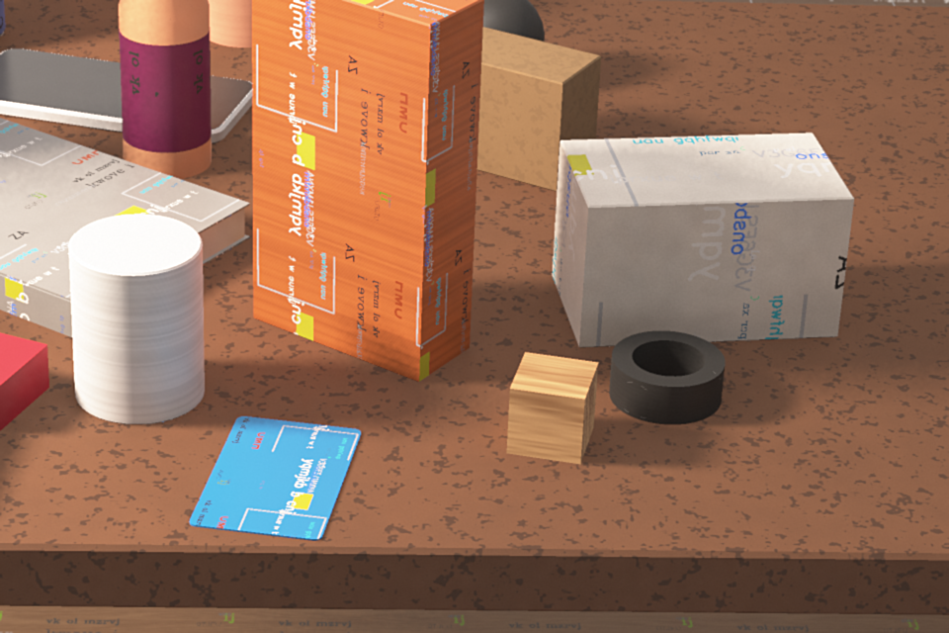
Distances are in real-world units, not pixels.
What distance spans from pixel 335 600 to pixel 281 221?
7.73 inches

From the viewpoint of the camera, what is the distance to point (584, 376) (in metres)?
1.070

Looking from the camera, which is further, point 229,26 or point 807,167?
point 229,26

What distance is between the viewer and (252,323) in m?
1.164

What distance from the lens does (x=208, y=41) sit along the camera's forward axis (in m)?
1.275

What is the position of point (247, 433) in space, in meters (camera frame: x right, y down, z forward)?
(-0.096, 0.050, 1.078)

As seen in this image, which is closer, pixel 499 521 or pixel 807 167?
pixel 499 521

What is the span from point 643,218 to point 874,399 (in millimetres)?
129

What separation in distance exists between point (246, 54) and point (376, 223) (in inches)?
14.31

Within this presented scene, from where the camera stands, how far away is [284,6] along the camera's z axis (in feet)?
3.555

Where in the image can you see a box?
[701,237]

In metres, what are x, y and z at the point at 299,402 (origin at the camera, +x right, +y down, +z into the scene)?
(-0.076, 0.037, 1.104)

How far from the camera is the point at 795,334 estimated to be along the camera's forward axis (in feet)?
3.835

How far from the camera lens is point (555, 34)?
4.859ft

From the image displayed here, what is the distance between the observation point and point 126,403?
1.077 meters

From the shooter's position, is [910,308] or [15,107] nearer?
[910,308]

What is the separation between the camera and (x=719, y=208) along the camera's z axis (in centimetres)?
113.1

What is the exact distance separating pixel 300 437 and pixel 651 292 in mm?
180

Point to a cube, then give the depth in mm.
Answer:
[552, 407], 1059 mm
